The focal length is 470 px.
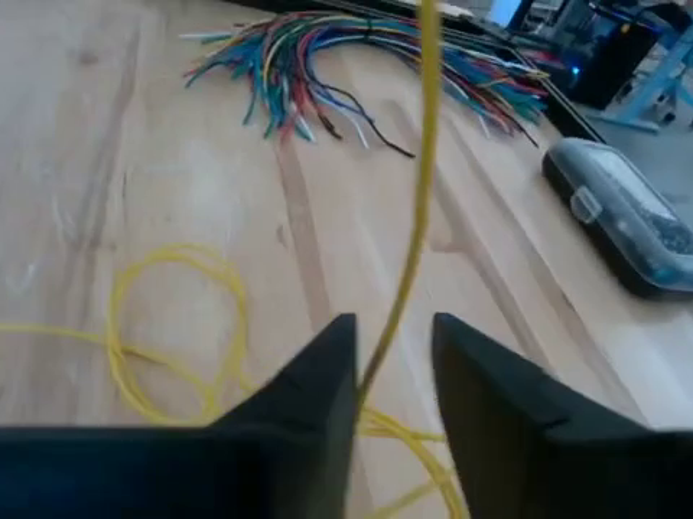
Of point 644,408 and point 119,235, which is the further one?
point 644,408

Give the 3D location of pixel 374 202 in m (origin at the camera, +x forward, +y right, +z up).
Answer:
(0.306, 0.019, 0.037)

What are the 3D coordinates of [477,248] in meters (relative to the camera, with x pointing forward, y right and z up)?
(0.305, 0.085, 0.007)

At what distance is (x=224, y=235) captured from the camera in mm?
247

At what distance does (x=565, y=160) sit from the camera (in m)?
0.380

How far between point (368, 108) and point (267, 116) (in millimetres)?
95

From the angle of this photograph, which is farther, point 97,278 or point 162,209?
point 162,209

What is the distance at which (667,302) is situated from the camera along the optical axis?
0.329m

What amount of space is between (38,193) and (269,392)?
219 mm

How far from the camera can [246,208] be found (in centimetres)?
26.6

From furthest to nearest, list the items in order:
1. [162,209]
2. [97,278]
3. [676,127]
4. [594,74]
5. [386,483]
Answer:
1. [676,127]
2. [594,74]
3. [162,209]
4. [97,278]
5. [386,483]

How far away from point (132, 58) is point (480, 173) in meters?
0.274

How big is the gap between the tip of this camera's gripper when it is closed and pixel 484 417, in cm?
3.7

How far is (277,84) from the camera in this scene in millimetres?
357

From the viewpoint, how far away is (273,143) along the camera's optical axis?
0.315 meters

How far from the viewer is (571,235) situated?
35.1cm

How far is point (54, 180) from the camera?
0.778 ft

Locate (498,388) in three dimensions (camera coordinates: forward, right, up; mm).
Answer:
(69, 22, -19)

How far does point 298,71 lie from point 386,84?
0.093 metres

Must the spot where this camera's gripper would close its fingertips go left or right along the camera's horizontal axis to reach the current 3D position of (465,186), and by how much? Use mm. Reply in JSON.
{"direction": "right", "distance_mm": 78}

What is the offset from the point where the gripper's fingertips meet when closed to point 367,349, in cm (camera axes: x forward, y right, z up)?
(11.7, -0.1, -2.5)

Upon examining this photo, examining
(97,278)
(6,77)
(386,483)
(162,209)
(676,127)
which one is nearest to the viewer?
(386,483)

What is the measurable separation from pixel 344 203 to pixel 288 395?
0.773 ft

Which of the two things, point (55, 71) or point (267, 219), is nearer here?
point (267, 219)

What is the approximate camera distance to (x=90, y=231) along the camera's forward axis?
22.3 cm

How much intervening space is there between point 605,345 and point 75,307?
11.18 inches

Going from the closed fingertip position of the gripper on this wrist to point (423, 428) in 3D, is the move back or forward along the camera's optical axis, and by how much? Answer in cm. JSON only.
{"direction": "forward", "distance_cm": 9.7}
